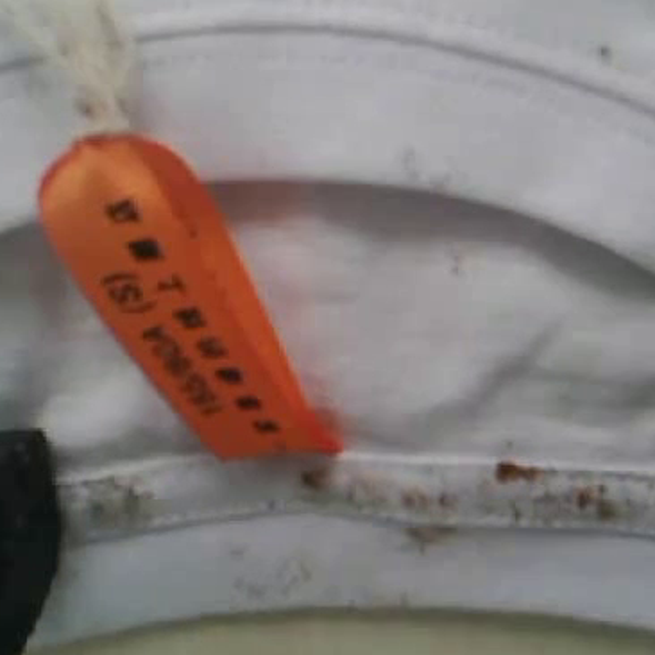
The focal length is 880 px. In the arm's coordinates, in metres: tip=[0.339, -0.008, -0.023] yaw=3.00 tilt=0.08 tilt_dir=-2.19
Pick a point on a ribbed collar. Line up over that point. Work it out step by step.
Ribbed collar: at (544, 104)
Where the gripper would land: (409, 494)
Offset right in the picture ≈ 0.016 m
Offset up in the picture ≈ 0.053 m
Picture right, in the arm's axes = (cos(yaw), sin(yaw)) = (cos(3.00), sin(3.00)) = (-0.990, 0.141)
Picture up, in the arm's axes = (-sin(yaw), cos(yaw)) = (-0.141, -0.990)
Move = offset right · picture right + offset up · picture up = 0.016 · (-0.990, 0.141) + 0.053 · (-0.141, -0.990) = (-0.023, -0.050) m
Goal = tip + move = (0.339, -0.008) + (-0.023, -0.050) = (0.316, -0.058) m
Distance to move = √((-0.023)² + (-0.050)²) = 0.055 m
Lined up already (within 0.02 m)? 0.055 ≥ 0.02, so no
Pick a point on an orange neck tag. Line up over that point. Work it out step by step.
Orange neck tag: at (178, 301)
Where the gripper would land: (409, 494)
Offset right in the picture ≈ -0.027 m
Offset up in the picture ≈ 0.032 m
Picture right, in the arm's axes = (cos(yaw), sin(yaw)) = (cos(3.00), sin(3.00)) = (-0.990, 0.141)
Picture up, in the arm's axes = (-sin(yaw), cos(yaw)) = (-0.141, -0.990)
Move = offset right · picture right + offset up · picture up = -0.027 · (-0.990, 0.141) + 0.032 · (-0.141, -0.990) = (0.022, -0.035) m
Goal = tip + move = (0.339, -0.008) + (0.022, -0.035) = (0.361, -0.043) m
Distance to move = √(0.022² + (-0.035)²) = 0.041 m
Lined up already (within 0.02 m)? 0.041 ≥ 0.02, so no
